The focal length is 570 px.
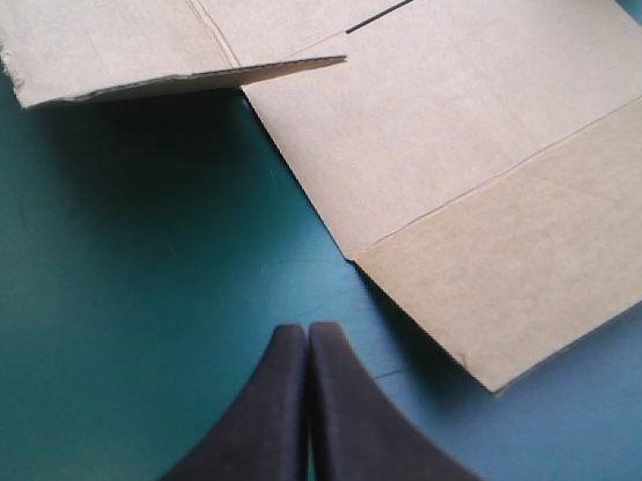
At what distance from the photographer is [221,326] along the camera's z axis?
0.225m

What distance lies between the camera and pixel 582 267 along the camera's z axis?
22.3 centimetres

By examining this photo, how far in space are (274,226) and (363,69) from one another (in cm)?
8.8

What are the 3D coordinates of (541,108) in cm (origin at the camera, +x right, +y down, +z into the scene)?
(9.7, -5.9, 25.6)

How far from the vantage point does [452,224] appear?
0.237 metres

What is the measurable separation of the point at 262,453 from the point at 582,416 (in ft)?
0.573

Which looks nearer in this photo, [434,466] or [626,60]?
[434,466]

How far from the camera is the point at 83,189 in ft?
0.808

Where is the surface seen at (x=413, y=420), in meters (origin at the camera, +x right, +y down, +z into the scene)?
(0.033, 0.065, 0.213)

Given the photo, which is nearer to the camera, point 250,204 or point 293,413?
point 293,413

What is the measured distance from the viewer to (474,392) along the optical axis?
0.216 metres

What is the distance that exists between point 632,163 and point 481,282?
0.085m

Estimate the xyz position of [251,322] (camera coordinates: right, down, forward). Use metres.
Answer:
(-0.027, 0.032, 0.225)

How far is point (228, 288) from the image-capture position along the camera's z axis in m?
0.230

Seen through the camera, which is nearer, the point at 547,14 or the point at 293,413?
the point at 293,413

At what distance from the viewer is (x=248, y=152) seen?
25.2cm

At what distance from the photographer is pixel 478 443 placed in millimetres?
210

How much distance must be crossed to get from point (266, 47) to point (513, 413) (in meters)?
0.190

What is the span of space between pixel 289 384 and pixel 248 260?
14.5 centimetres

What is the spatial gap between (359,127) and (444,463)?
0.200 meters

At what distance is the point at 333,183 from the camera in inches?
9.67
